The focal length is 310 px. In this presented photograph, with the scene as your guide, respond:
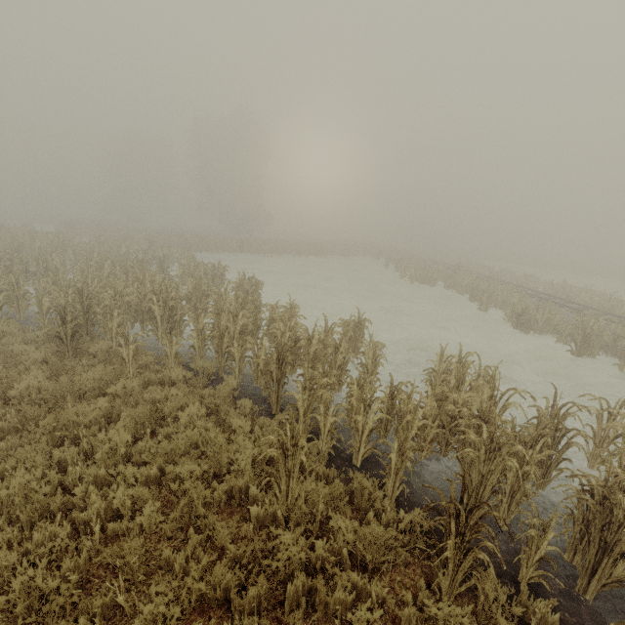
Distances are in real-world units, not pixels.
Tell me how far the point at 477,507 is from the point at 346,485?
2457mm

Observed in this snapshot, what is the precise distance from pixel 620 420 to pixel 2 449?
1138cm

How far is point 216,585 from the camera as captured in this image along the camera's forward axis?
12.1ft

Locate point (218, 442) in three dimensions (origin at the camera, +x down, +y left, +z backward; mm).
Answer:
(2228, 1610, -5340)

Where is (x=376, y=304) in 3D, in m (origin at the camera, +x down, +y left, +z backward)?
(-0.53, -4.05, -19.77)

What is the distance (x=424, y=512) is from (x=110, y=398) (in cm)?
655

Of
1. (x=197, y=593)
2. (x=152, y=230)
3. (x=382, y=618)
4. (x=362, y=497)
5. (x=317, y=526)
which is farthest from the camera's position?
(x=152, y=230)

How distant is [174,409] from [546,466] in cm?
724

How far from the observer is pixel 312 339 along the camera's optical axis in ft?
27.7

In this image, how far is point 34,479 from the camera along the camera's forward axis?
4.57 m

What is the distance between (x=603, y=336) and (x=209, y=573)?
598 inches

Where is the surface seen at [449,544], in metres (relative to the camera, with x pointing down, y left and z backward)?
(2.57, -1.52, -3.46)

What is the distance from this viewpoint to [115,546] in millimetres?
4023

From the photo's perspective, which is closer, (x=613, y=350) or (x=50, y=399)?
(x=50, y=399)

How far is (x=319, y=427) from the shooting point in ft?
19.0

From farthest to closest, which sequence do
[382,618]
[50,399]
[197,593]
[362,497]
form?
[50,399], [362,497], [382,618], [197,593]

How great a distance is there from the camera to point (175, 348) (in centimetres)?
827

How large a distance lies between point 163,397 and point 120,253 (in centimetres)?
1906

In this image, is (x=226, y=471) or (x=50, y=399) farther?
(x=50, y=399)

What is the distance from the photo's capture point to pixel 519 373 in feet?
37.2

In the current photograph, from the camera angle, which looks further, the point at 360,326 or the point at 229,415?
the point at 360,326
